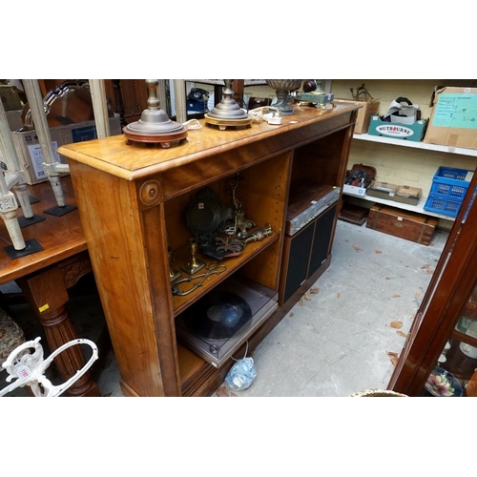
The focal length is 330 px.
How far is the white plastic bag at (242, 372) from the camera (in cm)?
171.8
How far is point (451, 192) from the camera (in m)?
2.777
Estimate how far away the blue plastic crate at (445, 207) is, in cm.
284.4
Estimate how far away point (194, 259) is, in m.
1.474
